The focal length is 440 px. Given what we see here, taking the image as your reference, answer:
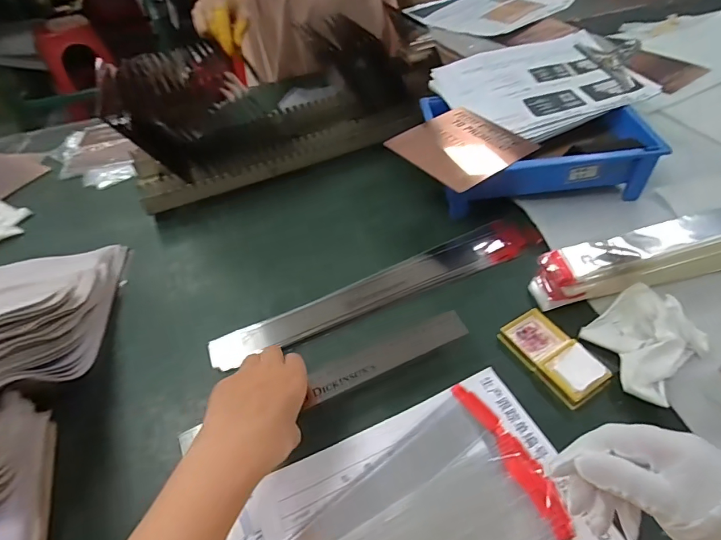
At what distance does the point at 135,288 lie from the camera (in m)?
0.59

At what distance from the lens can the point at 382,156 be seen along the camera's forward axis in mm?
693

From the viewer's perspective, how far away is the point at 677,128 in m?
0.70

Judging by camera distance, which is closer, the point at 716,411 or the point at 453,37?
the point at 716,411

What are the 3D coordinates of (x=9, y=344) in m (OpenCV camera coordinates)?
(-0.299, 0.064, 0.401)

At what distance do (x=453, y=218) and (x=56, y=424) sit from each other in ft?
1.69

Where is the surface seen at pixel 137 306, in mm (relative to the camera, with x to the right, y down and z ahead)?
(-276, 45, 571)

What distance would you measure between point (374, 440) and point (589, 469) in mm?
212

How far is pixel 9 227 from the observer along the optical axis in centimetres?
70.1

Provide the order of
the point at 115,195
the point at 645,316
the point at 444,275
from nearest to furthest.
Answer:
1. the point at 645,316
2. the point at 444,275
3. the point at 115,195

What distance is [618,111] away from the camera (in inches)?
24.60

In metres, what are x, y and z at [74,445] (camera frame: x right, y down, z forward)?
(-0.273, 0.169, 0.444)

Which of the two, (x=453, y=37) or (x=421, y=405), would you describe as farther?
(x=453, y=37)

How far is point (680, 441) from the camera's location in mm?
251

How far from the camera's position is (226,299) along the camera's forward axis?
57.5cm

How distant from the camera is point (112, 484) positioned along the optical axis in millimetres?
416

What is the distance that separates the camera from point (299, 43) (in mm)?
932

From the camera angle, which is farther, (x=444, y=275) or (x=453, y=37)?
(x=453, y=37)

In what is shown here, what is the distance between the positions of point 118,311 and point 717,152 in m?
0.88

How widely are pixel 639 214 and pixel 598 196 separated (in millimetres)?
64

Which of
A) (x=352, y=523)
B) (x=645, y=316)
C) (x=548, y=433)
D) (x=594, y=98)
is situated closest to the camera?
(x=352, y=523)

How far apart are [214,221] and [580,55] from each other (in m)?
0.64

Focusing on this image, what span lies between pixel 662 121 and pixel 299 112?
0.62 m
